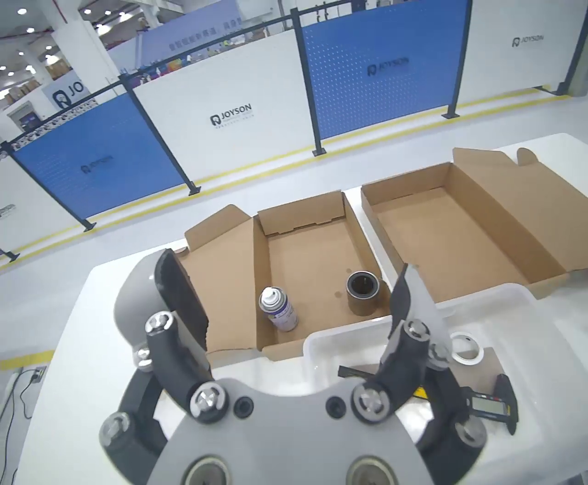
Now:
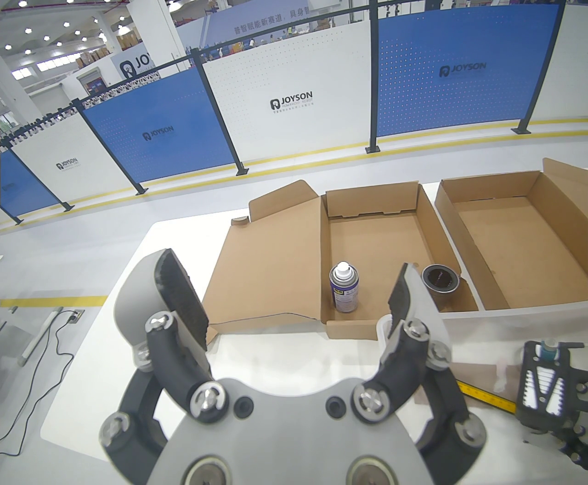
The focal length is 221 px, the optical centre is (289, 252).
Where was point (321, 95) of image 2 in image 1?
[260, 106]
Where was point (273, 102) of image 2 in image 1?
[213, 118]
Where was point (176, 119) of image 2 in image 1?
[114, 147]
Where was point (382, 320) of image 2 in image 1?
[309, 338]
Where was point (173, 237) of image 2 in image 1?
[114, 280]
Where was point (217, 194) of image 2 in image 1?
[172, 217]
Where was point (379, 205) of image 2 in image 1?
[310, 217]
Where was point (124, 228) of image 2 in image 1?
[75, 270]
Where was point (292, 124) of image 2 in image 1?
[237, 137]
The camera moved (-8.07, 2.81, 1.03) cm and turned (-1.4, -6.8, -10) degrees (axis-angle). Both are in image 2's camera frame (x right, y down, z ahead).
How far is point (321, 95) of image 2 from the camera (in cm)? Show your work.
In image 1: (260, 106)
Lens distortion: small
Without the rotation = (260, 106) rotated by (1.4, 6.8, 10) degrees = (313, 98)
Parallax in x = 313 - 321 = -8 px, too small to triangulate
Depth by eye ≈ 198.5 cm
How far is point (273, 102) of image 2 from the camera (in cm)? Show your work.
In image 1: (213, 118)
Lens distortion: small
Without the rotation = (213, 118) rotated by (1.4, 6.8, 10) degrees = (264, 105)
Parallax in x = 264 - 273 = -9 px, too small to triangulate
Depth by eye ≈ 205.3 cm
